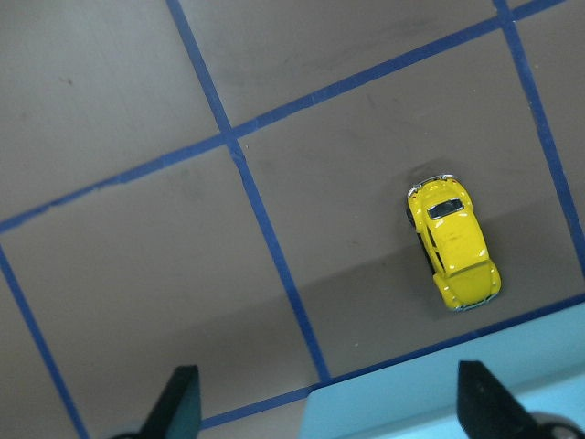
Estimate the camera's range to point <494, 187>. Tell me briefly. The depth is 0.351 m.
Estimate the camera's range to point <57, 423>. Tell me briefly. The depth is 0.411 m.
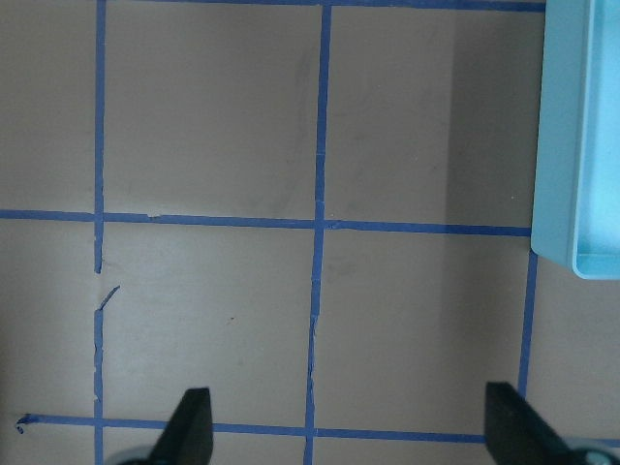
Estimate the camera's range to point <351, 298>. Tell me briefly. The depth is 0.508 m.
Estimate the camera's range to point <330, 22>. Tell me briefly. The depth is 0.481 m.
